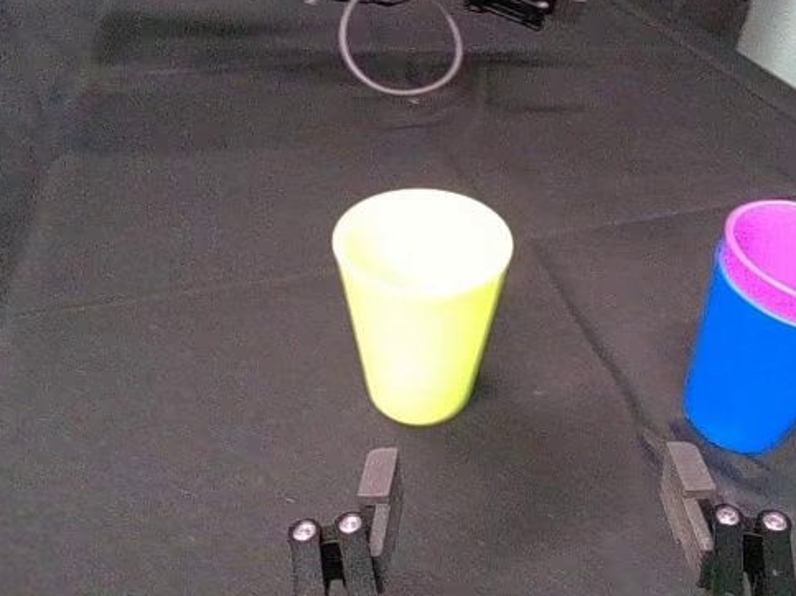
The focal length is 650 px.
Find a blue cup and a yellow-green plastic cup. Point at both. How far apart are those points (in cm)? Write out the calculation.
Blue cup: at (760, 369), depth ≈ 23.6 cm
Yellow-green plastic cup: at (424, 254), depth ≈ 26.6 cm
Gap in the image plane ≈ 13.3 cm
Depth gap = 26.6 - 23.6 = 3.0 cm
Distance = √(gap in the image plane² + depth gap²) = √(13.3² + 3.0²) = 13.6 cm
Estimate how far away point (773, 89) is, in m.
0.589
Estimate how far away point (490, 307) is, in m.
0.237
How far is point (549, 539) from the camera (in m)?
0.237
